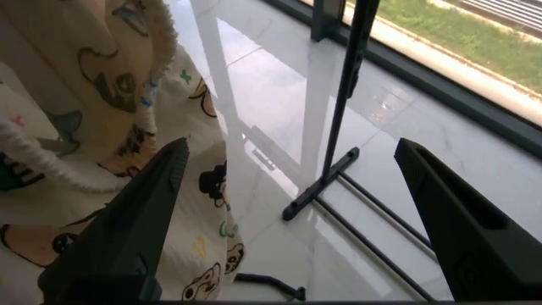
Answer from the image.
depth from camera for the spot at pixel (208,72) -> About 1179 mm
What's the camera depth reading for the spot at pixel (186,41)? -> About 1302 mm
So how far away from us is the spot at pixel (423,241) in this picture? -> About 780 mm
